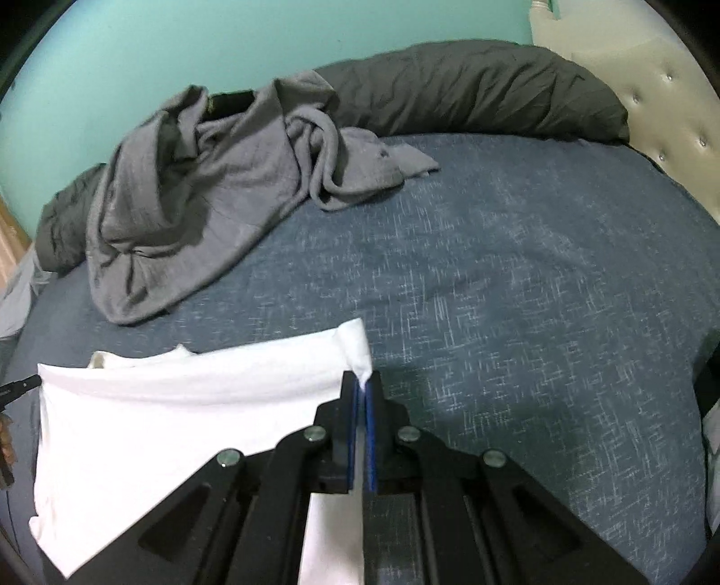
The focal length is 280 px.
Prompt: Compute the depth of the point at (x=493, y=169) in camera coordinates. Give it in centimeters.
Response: 32.5 centimeters.

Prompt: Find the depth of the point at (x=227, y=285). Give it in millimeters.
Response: 284 millimeters.

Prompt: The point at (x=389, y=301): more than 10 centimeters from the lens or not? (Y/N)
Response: Y.

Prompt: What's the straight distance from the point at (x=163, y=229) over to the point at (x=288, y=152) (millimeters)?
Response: 209 millimeters.

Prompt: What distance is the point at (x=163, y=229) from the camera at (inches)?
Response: 11.8 inches.

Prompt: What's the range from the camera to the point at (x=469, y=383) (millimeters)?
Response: 168 millimeters.

